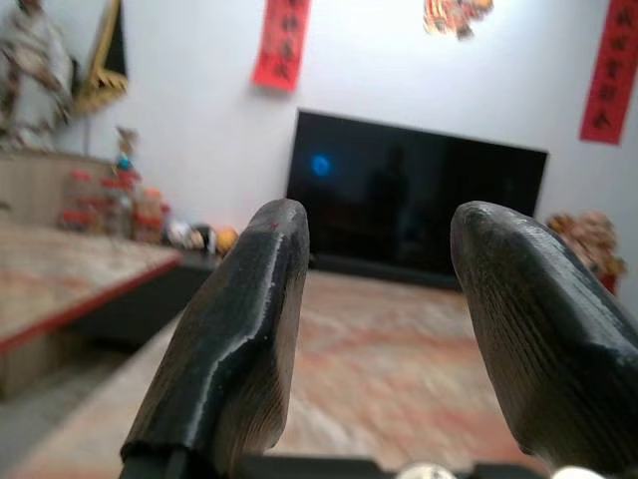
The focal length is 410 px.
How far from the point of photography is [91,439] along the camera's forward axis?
0.989ft

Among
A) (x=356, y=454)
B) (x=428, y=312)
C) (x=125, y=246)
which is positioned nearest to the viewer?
(x=356, y=454)

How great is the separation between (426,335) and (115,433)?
1.586 feet

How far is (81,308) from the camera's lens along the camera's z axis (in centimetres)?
59.9

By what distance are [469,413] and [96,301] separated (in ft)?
1.870

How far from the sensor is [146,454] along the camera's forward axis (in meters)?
0.055

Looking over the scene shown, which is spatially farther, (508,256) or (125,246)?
(125,246)

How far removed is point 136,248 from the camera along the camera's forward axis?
954 mm

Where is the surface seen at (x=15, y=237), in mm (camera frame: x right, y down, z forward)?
(-680, 12, 904)

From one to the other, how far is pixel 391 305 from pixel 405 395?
0.363 m

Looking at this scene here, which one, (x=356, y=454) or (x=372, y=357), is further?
(x=372, y=357)

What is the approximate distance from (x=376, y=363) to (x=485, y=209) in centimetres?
46.6

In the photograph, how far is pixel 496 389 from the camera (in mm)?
79

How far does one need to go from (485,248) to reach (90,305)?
0.680m

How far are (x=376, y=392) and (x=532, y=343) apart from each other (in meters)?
0.415

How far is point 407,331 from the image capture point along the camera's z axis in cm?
66.1

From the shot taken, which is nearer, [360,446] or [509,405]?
[509,405]

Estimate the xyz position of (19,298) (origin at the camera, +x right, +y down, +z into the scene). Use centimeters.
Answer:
(-40.9, 9.3, 55.2)

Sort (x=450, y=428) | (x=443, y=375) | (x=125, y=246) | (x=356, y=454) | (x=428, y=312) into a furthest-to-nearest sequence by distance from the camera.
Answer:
(x=125, y=246), (x=428, y=312), (x=443, y=375), (x=450, y=428), (x=356, y=454)

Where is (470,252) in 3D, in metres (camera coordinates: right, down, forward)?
(0.033, 0.005, 0.087)

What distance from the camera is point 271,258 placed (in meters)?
0.067

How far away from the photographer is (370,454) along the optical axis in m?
0.337

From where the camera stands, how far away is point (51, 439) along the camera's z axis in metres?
0.296
